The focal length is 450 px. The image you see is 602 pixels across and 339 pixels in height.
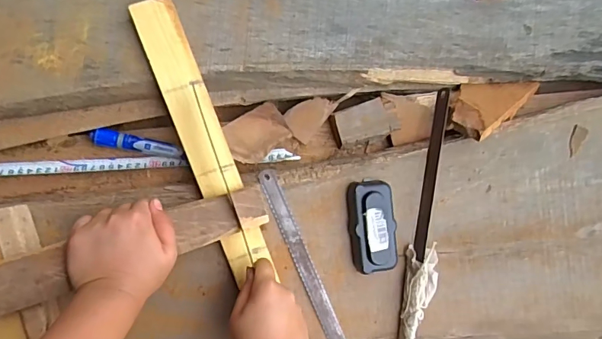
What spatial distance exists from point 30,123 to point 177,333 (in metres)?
0.288

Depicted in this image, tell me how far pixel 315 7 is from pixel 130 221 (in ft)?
1.047

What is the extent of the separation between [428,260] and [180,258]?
289mm

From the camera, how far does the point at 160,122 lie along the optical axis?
55.5 cm

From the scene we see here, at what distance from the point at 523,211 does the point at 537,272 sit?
0.080 metres

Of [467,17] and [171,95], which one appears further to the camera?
[467,17]

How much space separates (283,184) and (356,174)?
87mm

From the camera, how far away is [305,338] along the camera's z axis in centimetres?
44.1

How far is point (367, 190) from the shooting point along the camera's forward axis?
512 millimetres

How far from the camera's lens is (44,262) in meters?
0.429

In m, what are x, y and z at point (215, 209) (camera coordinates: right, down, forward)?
(-0.091, 0.043, 0.476)

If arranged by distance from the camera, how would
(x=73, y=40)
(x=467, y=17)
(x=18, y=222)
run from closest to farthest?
1. (x=18, y=222)
2. (x=73, y=40)
3. (x=467, y=17)

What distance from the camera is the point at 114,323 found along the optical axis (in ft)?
1.213

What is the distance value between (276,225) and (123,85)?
23.0 cm

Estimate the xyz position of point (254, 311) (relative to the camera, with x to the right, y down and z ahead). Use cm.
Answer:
(-4.6, 13.8, 42.9)

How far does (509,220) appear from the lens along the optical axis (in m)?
0.555

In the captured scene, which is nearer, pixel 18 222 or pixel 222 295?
pixel 18 222

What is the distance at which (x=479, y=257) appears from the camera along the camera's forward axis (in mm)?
547

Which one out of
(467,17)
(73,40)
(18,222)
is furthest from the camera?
(467,17)

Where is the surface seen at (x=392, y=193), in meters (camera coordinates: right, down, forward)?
(0.108, 0.029, 0.532)

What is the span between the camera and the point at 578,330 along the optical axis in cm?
56.9

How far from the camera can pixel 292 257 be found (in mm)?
520

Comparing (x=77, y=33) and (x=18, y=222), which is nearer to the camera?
(x=18, y=222)
